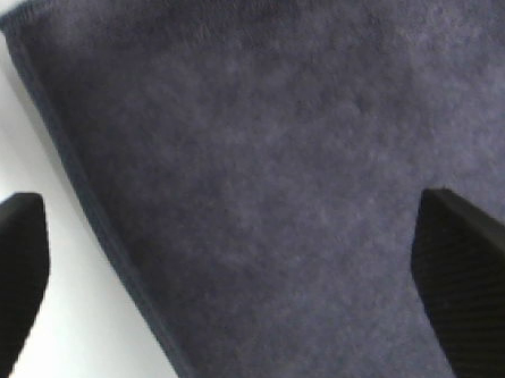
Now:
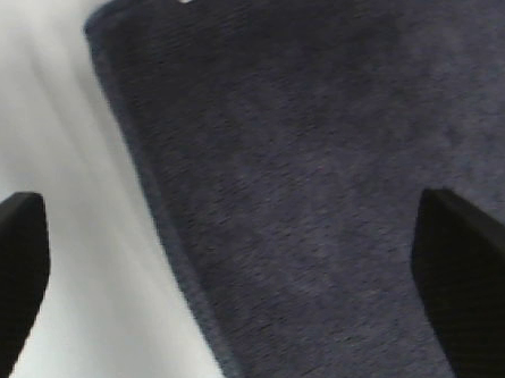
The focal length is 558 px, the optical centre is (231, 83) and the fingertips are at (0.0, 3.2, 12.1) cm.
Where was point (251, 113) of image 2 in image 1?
[168, 94]
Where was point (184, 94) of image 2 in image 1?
[103, 81]
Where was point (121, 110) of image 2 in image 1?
[44, 101]
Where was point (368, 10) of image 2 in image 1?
out of view
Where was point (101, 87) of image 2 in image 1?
[22, 79]
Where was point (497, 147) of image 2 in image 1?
[406, 111]
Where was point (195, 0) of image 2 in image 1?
out of view
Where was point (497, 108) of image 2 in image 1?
[403, 74]
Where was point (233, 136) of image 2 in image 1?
[152, 117]
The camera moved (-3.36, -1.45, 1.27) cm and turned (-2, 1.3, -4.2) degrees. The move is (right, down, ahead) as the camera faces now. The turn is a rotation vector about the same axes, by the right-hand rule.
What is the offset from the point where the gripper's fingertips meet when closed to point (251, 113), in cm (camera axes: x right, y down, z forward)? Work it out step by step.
In image 1: (168, 94)
Lens distortion: small
Corrected for the turn = (168, 94) rotated by (2, -1.3, 4.2) degrees = (155, 69)
Disparity in x = 155 - 251 = -96 px
Pixels from centre = 155 - 231 = -76 px
Depth = (focal length * move right - pixels from centre * move ahead) / disparity = (558 * (-3.36) - (-76) * 1.27) / (-96) = (-1874.88 - (-96.52)) / (-96) = -1778.36 / (-96) = 18.5 cm
Right of the camera = (x - centre x) * depth / focal length = (251 - 231) * 18.5 / 558 = 0.7 cm
Down from the camera = (y - centre y) * depth / focal length = (113 - 83) * 18.5 / 558 = 1.0 cm
From the fingertips = (right, down, depth) - fingertips = (0.7, 1.0, 18.5) - (0.0, 3.2, 12.1) = (0.7, -2.2, 6.4) cm
Between the fingers? no
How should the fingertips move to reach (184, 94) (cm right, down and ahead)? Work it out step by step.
In image 1: (103, 81)
Lens distortion: small
Corrected for the turn = (103, 81) rotated by (2, -1.3, 4.2) degrees = (91, 52)
Disparity in x = 91 - 184 = -93 px
Pixels from centre = 91 - 231 = -140 px
Depth = (focal length * move right - pixels from centre * move ahead) / disparity = (558 * (-3.36) - (-140) * 1.27) / (-93) = (-1874.88 - (-177.8)) / (-93) = -1697.08 / (-93) = 18.2 cm
Right of the camera = (x - centre x) * depth / focal length = (184 - 231) * 18.2 / 558 = -1.5 cm
Down from the camera = (y - centre y) * depth / focal length = (94 - 83) * 18.2 / 558 = 0.4 cm
From the fingertips = (right, down, depth) - fingertips = (-1.5, 0.4, 18.2) - (0.0, 3.2, 12.1) = (-1.5, -2.8, 6.1) cm
Between the fingers? no
